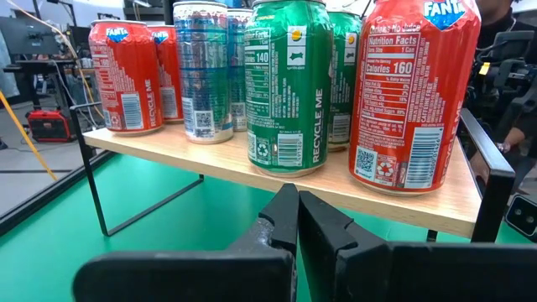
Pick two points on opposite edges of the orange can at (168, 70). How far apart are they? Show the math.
True size: about 12.3 cm
Edge pixels: (161, 25), (177, 121)
Apparent size = sqrt((177 - 161)^2 + (121 - 25)^2) = 97 px
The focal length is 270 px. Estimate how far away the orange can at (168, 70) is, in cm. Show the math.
Depth = focal length * true size / apparent size = 270 * 12.3 / 97 = 34.2 cm
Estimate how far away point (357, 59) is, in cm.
23.9
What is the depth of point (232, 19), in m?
0.29
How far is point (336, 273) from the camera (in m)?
0.06
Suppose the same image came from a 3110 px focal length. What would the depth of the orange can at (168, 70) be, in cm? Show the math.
Depth = focal length * true size / apparent size = 3110 * 12.3 / 97 = 394.4 cm
